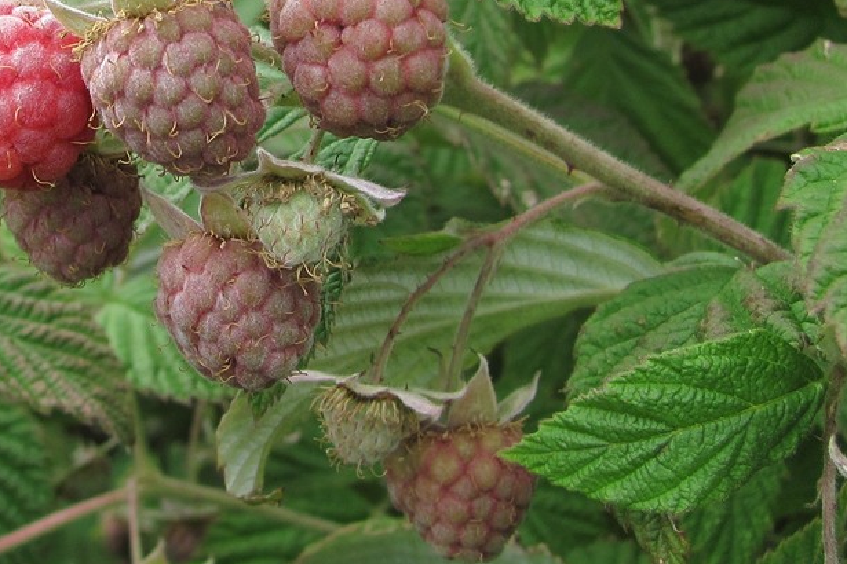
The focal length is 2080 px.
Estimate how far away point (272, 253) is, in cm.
16.6
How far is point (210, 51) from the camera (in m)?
0.159
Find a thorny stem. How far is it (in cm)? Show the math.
Position in the image: (586, 160)
Edges: (449, 88), (787, 257)
Span in pixels = sqrt((787 - 449)^2 + (257 - 88)^2) = 378 px
Physical span: about 3.3 cm
Distance = focal length * physical span / span in pixels = 2080 * 3.3 / 378 = 18.2 cm
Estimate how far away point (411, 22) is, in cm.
16.2
